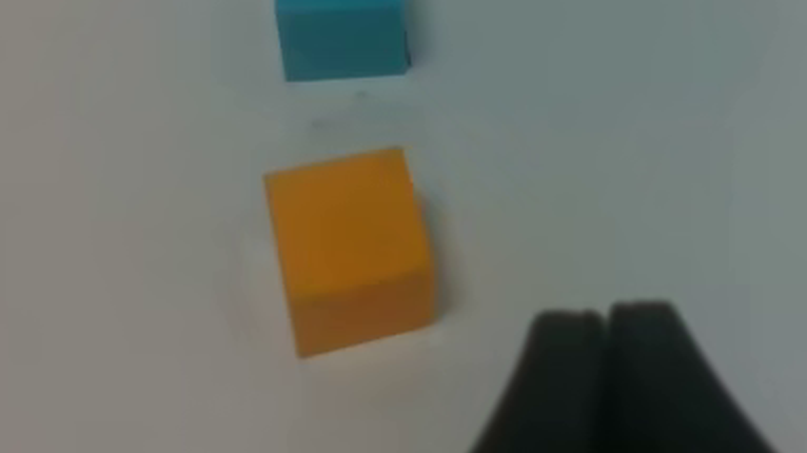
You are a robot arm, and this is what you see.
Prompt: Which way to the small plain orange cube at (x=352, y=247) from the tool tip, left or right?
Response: Left

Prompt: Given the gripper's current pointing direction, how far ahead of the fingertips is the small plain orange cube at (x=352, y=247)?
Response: 20.8 cm

